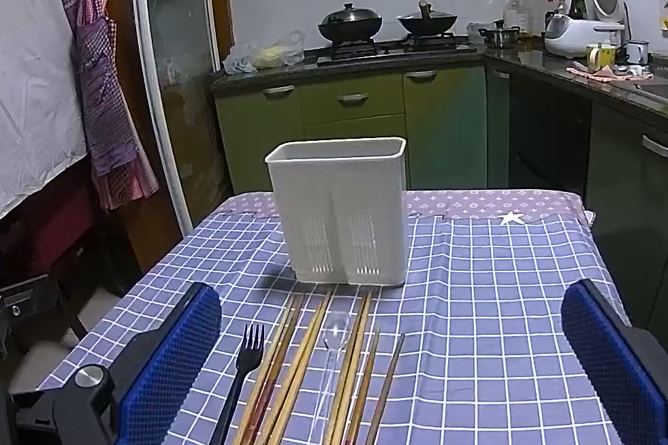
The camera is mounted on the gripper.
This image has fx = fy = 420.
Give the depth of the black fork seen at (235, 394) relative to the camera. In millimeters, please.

~323 millimeters

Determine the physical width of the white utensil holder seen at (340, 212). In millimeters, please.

~138 millimeters

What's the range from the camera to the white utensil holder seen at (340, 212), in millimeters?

~435 millimeters

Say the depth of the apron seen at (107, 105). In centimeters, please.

~115.4 centimeters

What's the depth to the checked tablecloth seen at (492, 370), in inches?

~13.1 inches

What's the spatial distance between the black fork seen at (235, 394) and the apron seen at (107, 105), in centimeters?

~121.7 centimeters

